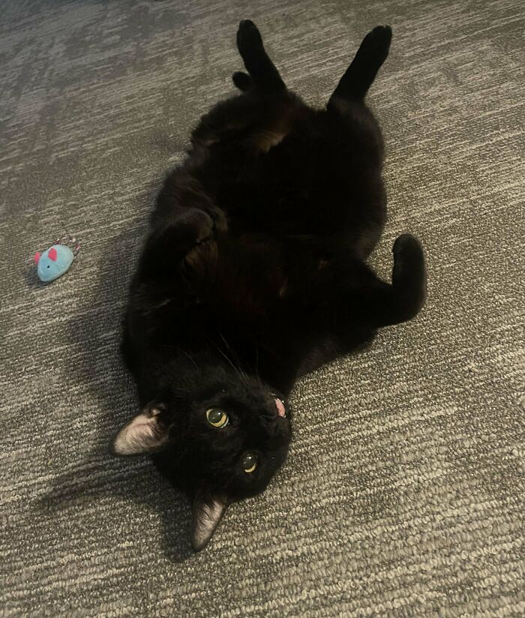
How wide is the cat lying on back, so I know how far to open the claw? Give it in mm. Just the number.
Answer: 235
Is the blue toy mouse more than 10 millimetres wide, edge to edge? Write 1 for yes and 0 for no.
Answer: 1
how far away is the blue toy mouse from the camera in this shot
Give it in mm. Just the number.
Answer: 622
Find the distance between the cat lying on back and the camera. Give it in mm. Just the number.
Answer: 491
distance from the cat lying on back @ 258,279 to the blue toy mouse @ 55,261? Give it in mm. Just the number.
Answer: 259
